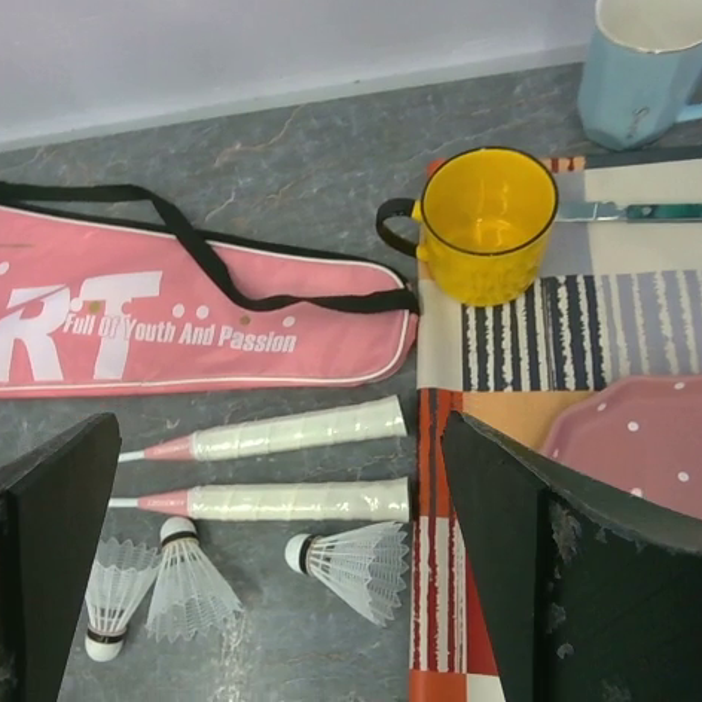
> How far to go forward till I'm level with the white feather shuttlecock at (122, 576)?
About 5.6cm
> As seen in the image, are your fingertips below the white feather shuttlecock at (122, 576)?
No
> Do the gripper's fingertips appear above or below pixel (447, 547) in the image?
Above
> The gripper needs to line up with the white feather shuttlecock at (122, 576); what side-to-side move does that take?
Left 10.9cm
